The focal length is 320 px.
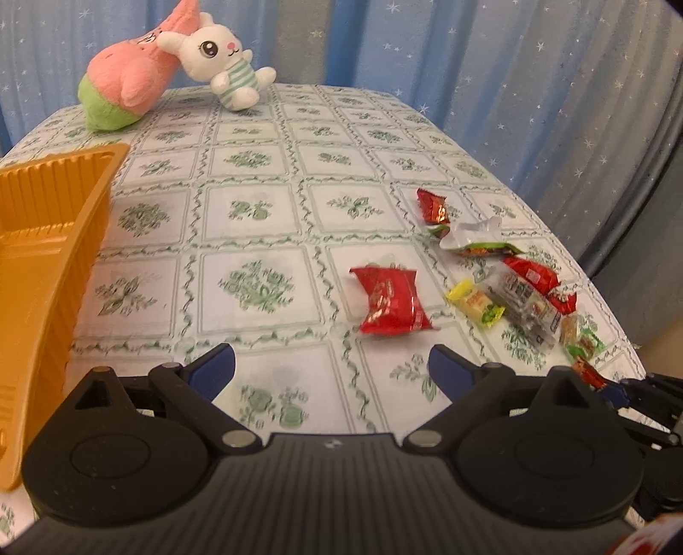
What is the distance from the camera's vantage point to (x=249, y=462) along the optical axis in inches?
2.05

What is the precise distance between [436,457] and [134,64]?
0.489m

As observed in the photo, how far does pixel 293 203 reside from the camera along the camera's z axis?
11.47 inches

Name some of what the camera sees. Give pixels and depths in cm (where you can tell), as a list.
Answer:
- orange tray [39,265]
- red packet [393,303]: 19.5 cm

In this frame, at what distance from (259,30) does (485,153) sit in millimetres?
685

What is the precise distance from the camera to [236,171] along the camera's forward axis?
1.030ft

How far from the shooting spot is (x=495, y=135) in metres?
0.743

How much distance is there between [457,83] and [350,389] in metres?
0.802

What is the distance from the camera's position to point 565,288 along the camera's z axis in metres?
0.276

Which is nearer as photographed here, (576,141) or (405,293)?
(405,293)

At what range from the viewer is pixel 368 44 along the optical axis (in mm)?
614

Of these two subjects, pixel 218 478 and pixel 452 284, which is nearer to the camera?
pixel 218 478

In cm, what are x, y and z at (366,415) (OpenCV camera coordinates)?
(2.0, 8.3, 16.9)

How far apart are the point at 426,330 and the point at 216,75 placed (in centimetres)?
43.7

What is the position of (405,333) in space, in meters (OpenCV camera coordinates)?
(0.046, 0.040, 0.194)

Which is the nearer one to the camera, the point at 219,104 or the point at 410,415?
the point at 410,415

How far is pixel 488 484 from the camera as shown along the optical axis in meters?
0.043

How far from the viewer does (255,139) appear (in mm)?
370
